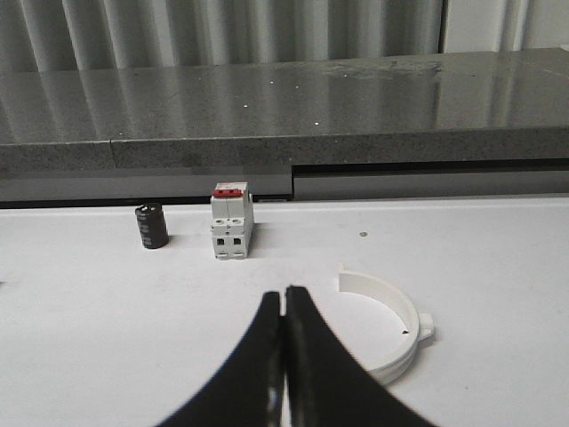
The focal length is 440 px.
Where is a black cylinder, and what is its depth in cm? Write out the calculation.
Location: (148, 213)
Opposite edges: (147, 204), (157, 247)
Size in the image = √((157 - 147)² + (247 - 204)²) = 44 px
Physical size ≈ 5.1 cm
Distance = focal length · physical size / size in the image = 440 · 5.1 / 44 = 51.0 cm
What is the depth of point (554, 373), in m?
0.320
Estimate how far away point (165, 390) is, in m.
0.326
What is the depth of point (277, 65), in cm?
100.2
